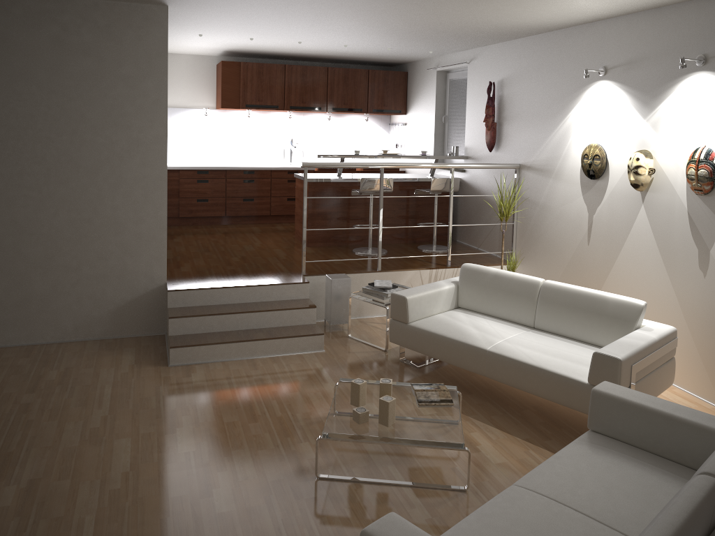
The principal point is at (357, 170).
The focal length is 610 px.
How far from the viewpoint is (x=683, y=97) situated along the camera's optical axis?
4426 millimetres

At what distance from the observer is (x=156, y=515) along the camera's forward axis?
285 cm

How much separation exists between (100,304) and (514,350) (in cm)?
336

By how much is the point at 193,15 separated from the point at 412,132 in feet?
13.7

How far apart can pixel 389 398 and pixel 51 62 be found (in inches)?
145

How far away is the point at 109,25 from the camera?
16.3 ft

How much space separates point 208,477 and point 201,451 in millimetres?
260

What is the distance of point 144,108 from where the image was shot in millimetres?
5108

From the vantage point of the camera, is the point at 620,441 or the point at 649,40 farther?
the point at 649,40

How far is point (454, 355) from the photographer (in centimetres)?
425

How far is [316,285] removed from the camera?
5.72 m

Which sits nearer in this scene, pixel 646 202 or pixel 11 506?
pixel 11 506

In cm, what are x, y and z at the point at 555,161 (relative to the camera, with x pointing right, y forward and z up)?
(188, 580, 8)

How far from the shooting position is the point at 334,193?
7.05 m

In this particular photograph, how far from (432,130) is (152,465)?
19.2ft

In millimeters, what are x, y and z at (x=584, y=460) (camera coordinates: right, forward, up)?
(997, 2689, -1276)

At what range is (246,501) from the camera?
9.76 ft

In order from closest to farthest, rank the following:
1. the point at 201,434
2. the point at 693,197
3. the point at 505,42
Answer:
the point at 201,434 → the point at 693,197 → the point at 505,42

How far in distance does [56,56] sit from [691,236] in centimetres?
499

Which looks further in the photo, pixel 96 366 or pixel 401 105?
pixel 401 105

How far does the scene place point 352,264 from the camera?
20.2ft

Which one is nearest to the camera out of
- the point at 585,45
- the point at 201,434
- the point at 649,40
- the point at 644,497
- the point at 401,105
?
the point at 644,497

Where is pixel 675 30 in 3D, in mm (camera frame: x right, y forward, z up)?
(2337, 4493, 1028)
